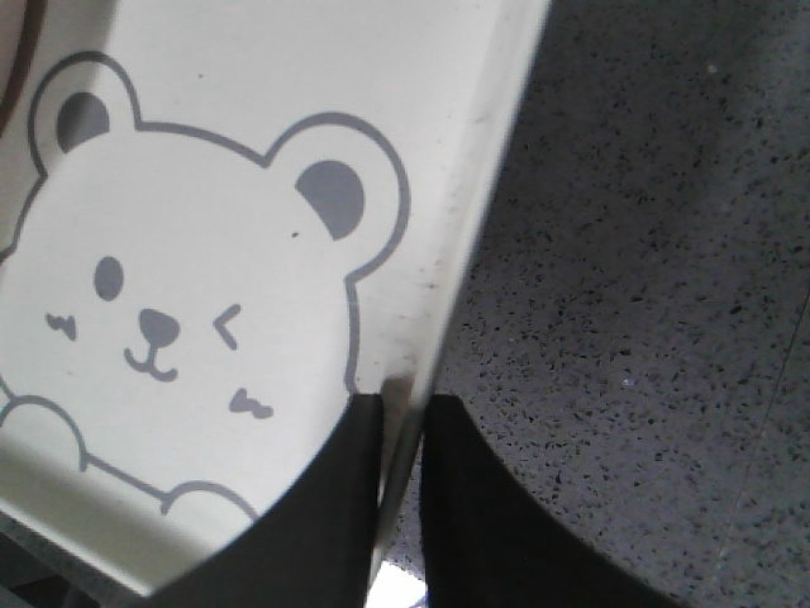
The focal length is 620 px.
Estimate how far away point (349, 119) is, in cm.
12.4
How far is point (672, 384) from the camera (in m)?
0.23
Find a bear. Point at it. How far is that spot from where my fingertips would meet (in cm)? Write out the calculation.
Where the fingertips would meet: at (409, 436), depth ≈ 12.0 cm
Bear: at (184, 266), depth ≈ 13.7 cm
Forward = object depth − fingertip depth = 13.7 − 12.0 = 1.7 cm
Right of the fingertips ≈ -5.0 cm
Down from the fingertips ≈ -3.3 cm
Total distance = √(forward² + right² + down²) = √(1.7² + (-5.0)² + (-3.3)²) = 6.2 cm
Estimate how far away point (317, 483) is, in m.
0.08
